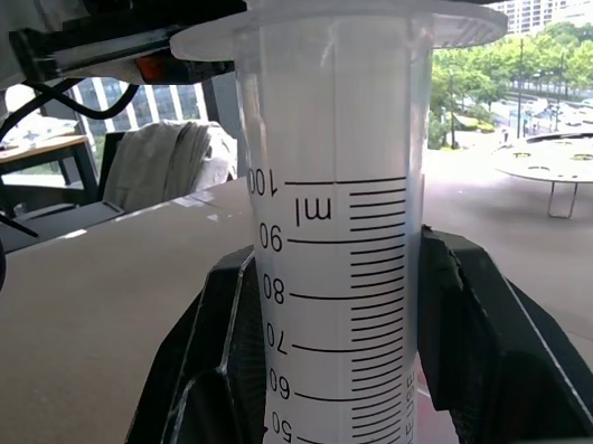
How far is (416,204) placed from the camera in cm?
8.3

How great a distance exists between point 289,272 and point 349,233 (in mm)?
14

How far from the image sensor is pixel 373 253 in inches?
3.10

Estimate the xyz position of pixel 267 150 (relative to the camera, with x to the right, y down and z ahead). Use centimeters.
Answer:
(-0.5, -1.3, 7.9)

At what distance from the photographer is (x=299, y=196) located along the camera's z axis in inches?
3.03

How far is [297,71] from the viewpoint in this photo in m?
0.073

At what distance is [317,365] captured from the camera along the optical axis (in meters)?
0.084

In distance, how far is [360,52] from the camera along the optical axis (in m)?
0.072

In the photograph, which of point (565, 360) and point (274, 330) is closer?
point (565, 360)

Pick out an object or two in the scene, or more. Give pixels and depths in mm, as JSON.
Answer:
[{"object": "syringe barrel", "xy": [333, 294], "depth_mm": 80}]

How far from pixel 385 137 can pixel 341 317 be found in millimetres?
33

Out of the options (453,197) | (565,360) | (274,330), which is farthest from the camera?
(453,197)

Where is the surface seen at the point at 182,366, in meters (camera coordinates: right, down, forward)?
(-0.017, 0.021, 0.064)

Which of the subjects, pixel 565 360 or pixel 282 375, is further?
pixel 282 375

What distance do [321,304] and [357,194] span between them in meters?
0.021

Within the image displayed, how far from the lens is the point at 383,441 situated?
0.091 m

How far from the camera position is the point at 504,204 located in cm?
51.7

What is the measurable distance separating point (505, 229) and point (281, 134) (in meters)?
0.432
